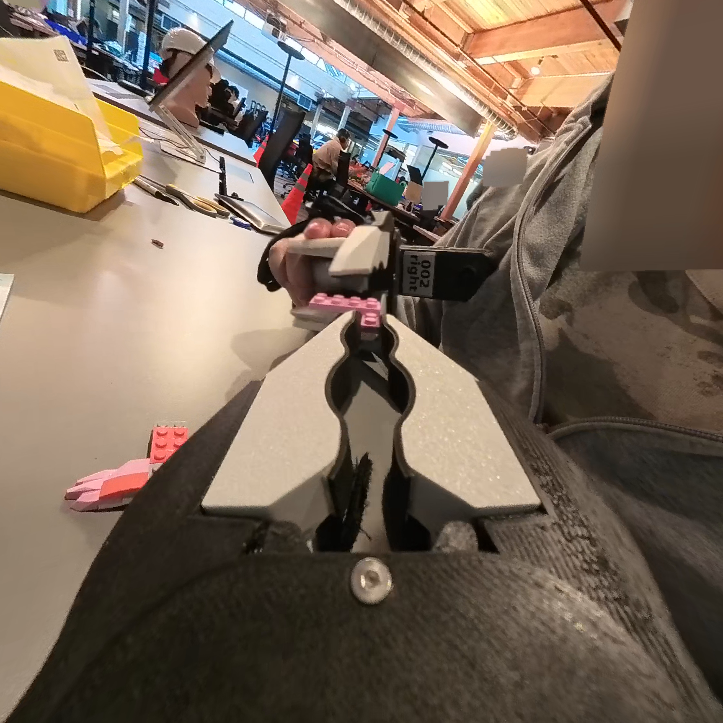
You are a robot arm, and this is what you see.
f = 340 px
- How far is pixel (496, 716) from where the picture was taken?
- 3.9 cm.
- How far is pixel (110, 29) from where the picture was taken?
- 460.1 cm.
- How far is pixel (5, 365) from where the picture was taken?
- 19.3 cm.
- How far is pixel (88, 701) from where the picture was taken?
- 4.2 cm.
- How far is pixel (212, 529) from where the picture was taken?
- 6.3 cm.
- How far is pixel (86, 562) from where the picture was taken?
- 13.7 cm.
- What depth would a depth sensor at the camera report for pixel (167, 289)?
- 33.2 cm.
